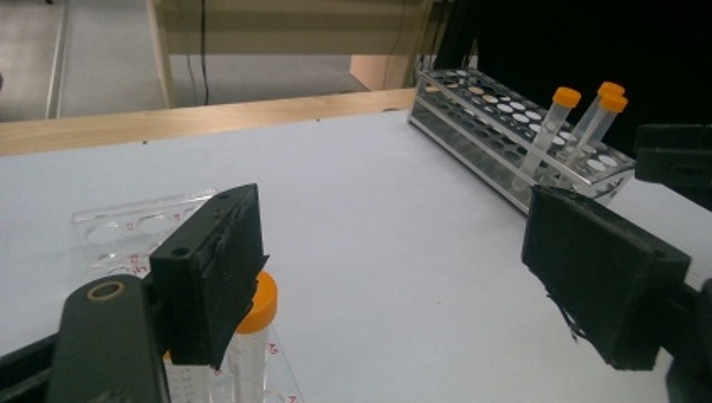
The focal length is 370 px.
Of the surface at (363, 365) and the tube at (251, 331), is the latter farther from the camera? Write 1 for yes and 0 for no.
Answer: 0
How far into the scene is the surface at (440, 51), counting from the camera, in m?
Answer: 1.511 m
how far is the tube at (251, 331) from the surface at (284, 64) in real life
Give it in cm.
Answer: 242.5 cm
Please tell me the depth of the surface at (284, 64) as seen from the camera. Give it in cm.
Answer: 232.7 cm
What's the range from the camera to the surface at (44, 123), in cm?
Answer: 40.1 cm
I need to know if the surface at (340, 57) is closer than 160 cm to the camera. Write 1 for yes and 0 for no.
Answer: 0
